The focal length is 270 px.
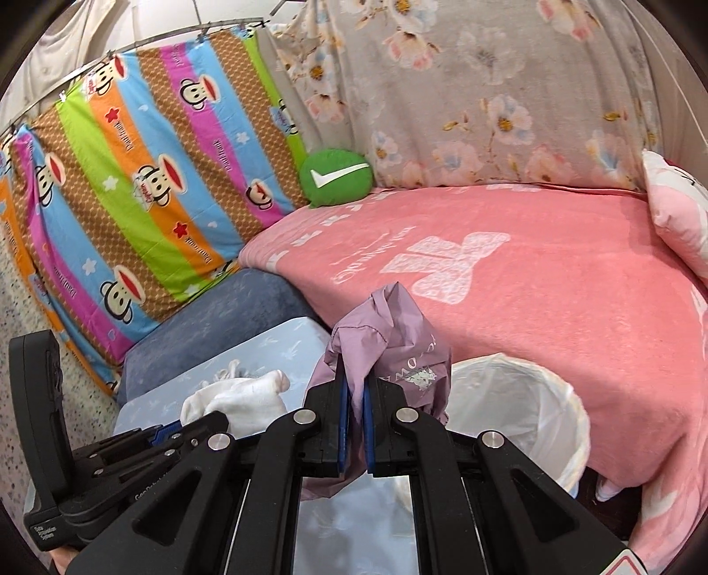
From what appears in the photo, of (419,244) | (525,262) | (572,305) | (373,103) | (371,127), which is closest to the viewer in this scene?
(572,305)

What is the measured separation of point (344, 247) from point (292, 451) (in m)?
0.74

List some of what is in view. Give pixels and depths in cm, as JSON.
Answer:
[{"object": "white-lined bin", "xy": [522, 398], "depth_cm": 33.6}, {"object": "lilac cloth", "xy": [394, 336], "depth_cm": 14.0}]

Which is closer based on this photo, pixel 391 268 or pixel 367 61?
pixel 391 268

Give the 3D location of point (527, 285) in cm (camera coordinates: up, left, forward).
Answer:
(2.2, -29.2, 40.1)

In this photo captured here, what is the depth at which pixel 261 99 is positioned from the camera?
966mm

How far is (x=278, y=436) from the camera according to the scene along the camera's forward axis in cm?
6.9

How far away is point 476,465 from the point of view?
0.07 meters

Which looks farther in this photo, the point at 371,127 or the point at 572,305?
the point at 371,127

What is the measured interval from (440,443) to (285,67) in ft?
4.78

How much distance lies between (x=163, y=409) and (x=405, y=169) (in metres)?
1.21

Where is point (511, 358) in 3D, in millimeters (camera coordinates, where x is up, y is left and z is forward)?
(-84, -216, 331)

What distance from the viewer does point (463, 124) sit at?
2.445ft

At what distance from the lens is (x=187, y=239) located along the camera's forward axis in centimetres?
93.0

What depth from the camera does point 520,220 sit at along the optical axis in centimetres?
57.4

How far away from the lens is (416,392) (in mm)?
130

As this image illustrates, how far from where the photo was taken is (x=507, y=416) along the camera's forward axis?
37.6cm

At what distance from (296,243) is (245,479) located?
3.108 ft
